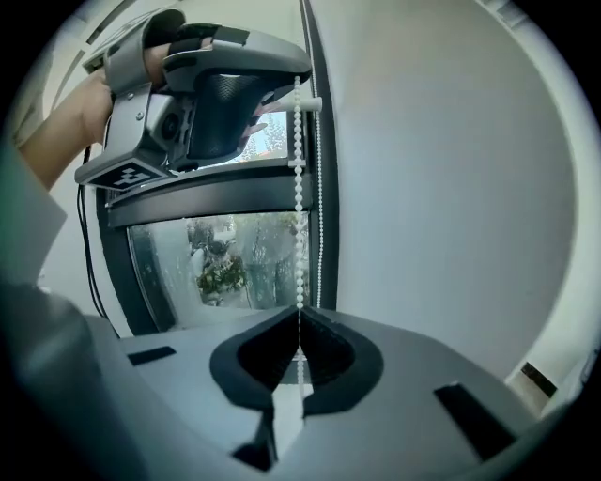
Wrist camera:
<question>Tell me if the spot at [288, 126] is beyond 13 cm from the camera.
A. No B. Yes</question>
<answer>B. Yes</answer>
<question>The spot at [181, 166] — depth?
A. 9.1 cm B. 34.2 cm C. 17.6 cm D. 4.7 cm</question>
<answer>A. 9.1 cm</answer>
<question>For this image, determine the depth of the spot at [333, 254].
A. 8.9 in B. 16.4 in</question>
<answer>A. 8.9 in</answer>
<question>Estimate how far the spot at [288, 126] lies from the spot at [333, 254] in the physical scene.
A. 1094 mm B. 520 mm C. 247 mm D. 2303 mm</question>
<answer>C. 247 mm</answer>
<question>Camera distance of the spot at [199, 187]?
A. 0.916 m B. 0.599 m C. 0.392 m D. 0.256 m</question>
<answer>D. 0.256 m</answer>
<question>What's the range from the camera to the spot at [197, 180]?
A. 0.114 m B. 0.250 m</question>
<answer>B. 0.250 m</answer>
